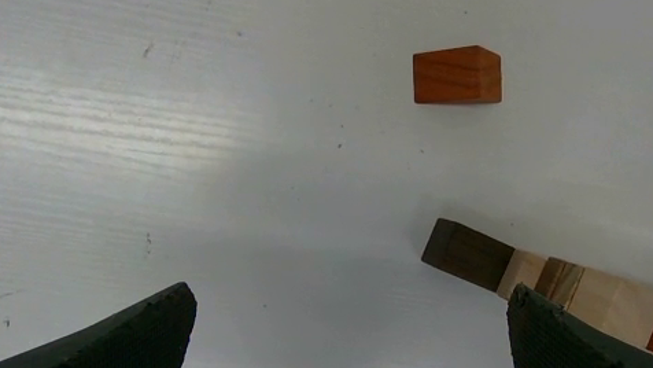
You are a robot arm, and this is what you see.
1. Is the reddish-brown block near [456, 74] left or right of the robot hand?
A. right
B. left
A
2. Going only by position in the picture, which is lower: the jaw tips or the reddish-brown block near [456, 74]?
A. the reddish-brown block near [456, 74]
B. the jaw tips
B
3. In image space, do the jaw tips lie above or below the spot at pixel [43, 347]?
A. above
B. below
A
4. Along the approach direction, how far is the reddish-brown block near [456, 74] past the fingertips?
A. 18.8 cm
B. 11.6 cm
A
